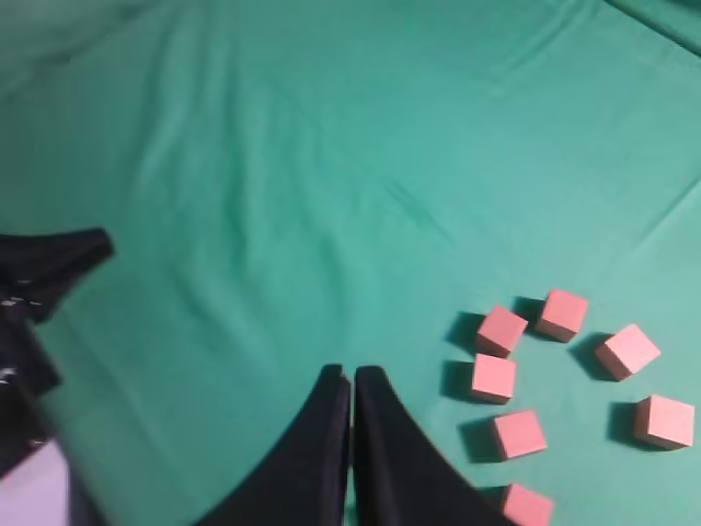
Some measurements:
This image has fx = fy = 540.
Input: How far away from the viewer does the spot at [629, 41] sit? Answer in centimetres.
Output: 62.2 centimetres
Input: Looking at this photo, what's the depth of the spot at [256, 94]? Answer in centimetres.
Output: 64.2 centimetres
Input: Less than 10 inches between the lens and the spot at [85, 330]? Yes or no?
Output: no
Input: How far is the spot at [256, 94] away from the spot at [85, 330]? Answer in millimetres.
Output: 321 millimetres
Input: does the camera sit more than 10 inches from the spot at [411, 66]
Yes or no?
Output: yes
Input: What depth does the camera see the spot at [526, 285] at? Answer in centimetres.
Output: 49.3 centimetres
